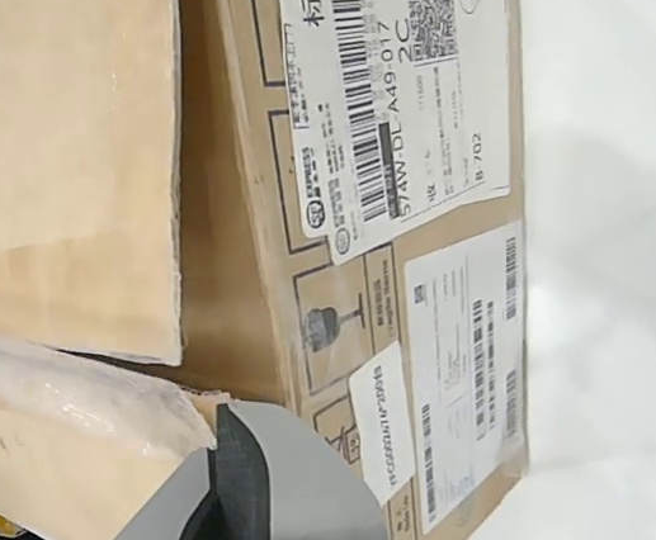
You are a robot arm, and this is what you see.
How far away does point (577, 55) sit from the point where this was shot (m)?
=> 0.257 m
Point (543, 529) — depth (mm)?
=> 298 mm
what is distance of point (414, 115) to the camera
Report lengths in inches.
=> 8.1 in
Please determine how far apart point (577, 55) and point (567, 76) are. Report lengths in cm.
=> 0.8 cm
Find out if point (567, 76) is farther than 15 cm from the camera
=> yes
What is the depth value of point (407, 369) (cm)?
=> 20.7 cm
